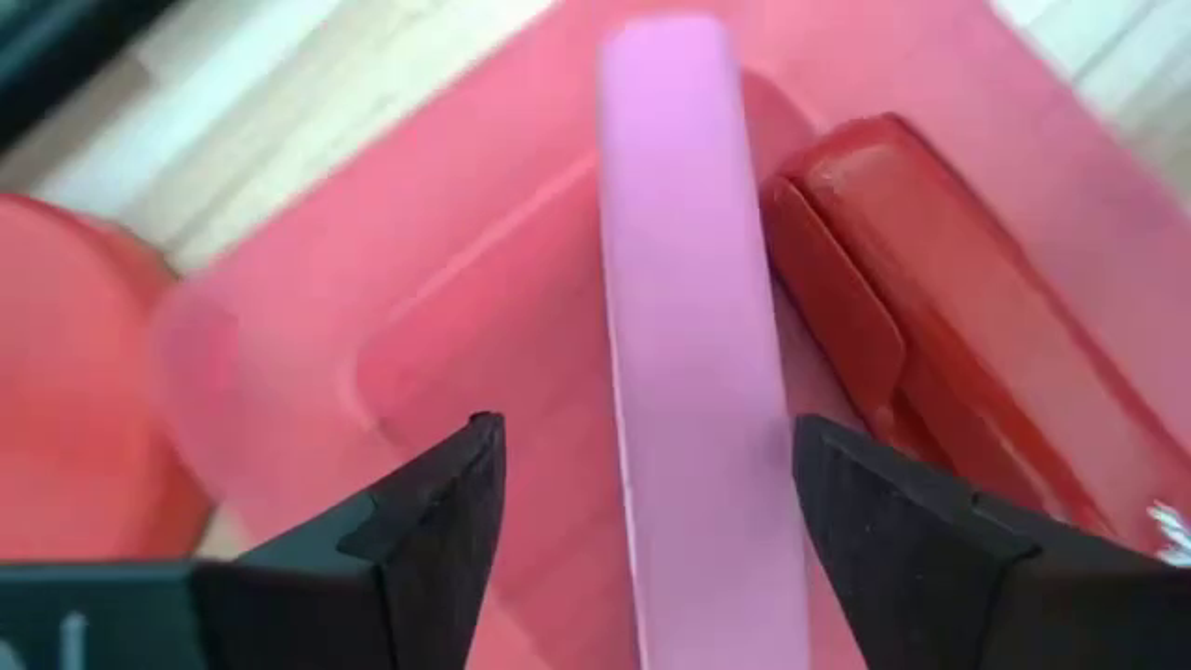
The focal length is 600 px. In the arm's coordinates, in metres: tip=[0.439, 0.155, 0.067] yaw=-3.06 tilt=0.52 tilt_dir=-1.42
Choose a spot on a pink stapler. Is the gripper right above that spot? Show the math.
Pink stapler: pixel (680, 335)
Spot straight below the gripper: (655, 445)
Gap right in the image ≈ 0.006 m
Gap up in the image ≈ 0.021 m
Image right, in the arm's axes = (cos(yaw), sin(yaw)) = (cos(-3.06), sin(-3.06)) = (-0.997, -0.082)
Image up, in the arm's axes = (-sin(yaw), cos(yaw)) = (0.082, -0.997)
Move = gap right × image right + gap up × image up = 0.006 × (-0.997, -0.082) + 0.021 × (0.082, -0.997) = (-0.004, -0.021) m
Target = tip + move = (0.439, 0.155) + (-0.004, -0.021) = (0.435, 0.134) m
Distance to move = √((-0.004)² + (-0.021)²) = 0.021 m
Lined up (within 0.02 m)? 0.021 ≥ 0.02, so no
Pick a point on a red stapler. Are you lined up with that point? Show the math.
Red stapler: pixel (950, 335)
Spot straight below the gripper: (655, 445)
Gap right in the image ≈ 0.063 m
Gap up in the image ≈ 0.022 m
Image right, in the arm's axes = (cos(yaw), sin(yaw)) = (cos(-3.06), sin(-3.06)) = (-0.997, -0.082)
Image up, in the arm's axes = (-sin(yaw), cos(yaw)) = (0.082, -0.997)
Move = gap right × image right + gap up × image up = 0.063 × (-0.997, -0.082) + 0.022 × (0.082, -0.997) = (-0.061, -0.027) m
Target = tip + move = (0.439, 0.155) + (-0.061, -0.027) = (0.378, 0.128) m
Distance to move = √((-0.061)² + (-0.027)²) = 0.067 m
Lined up (within 0.02 m)? 0.067 ≥ 0.02, so no
